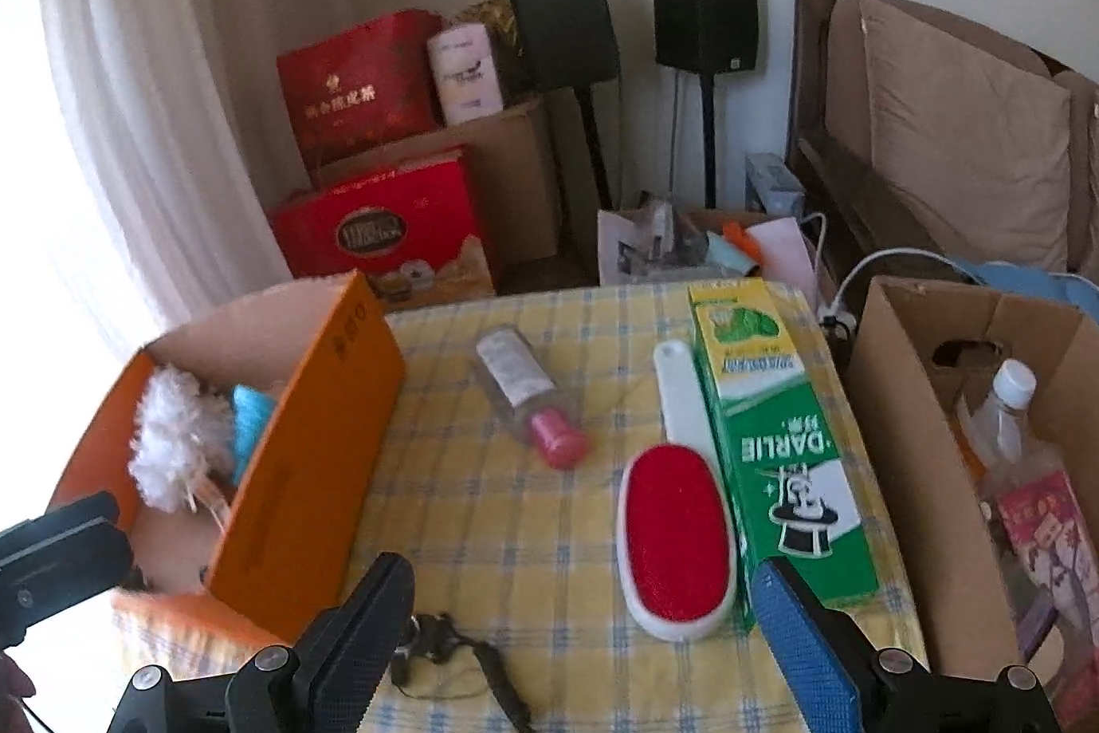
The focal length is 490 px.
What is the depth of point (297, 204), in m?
0.592
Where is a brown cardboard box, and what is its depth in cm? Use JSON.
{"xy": [898, 428], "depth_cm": 25.9}
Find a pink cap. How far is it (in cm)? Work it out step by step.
Pixel: (562, 443)
Edge pixels: (531, 418), (579, 461)
Size in pixels = √((579 − 531)² + (461 − 418)²) = 64 px
True size ≈ 3.8 cm
Depth = focal length × true size / size in pixels = 490 × 3.8 / 64 = 29.1 cm
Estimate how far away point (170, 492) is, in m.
0.261
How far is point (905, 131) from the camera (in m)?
0.590
